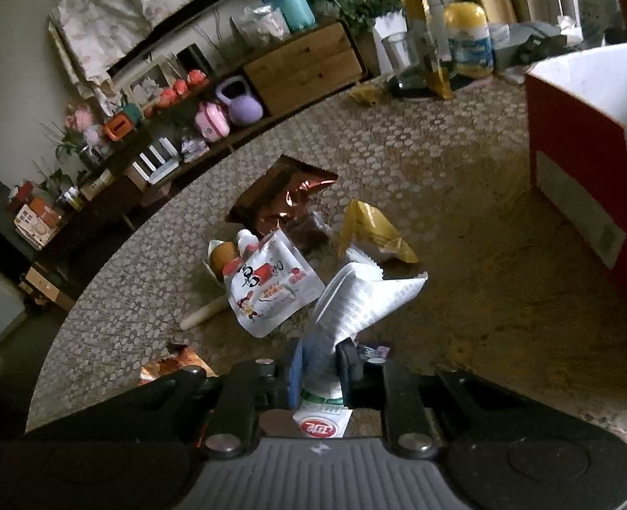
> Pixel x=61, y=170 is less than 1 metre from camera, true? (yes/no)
no
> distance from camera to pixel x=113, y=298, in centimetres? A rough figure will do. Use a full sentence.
From the lens, pixel x=113, y=298 is about 42 centimetres away.
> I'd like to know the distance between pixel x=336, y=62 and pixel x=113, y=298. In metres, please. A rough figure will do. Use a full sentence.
As the crow flies, pixel x=336, y=62 to pixel x=113, y=298 is 1.39 metres.
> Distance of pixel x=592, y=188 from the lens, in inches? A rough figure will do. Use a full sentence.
Pixel x=592, y=188 lies at roughly 6 inches from the camera.
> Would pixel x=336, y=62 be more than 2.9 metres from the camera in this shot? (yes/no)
no
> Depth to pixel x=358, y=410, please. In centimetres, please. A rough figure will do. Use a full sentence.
The camera sees pixel x=358, y=410 at a depth of 19 centimetres.
